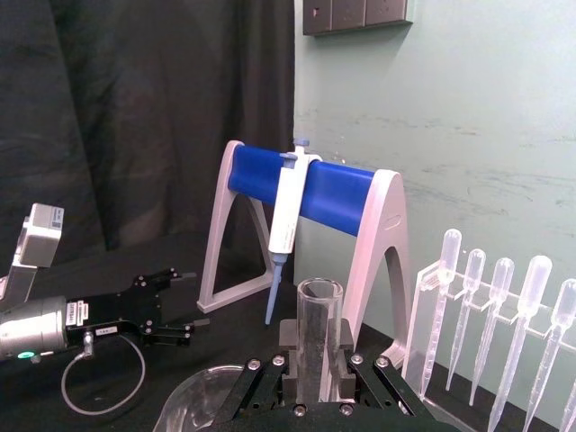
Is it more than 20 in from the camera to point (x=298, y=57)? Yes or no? Yes.
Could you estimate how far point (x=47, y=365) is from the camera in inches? Approx. 18.8 in.
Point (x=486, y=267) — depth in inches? Approx. 27.9 in.
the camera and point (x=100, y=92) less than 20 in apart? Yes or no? No.
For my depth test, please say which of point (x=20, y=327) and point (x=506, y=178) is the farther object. Point (x=506, y=178).
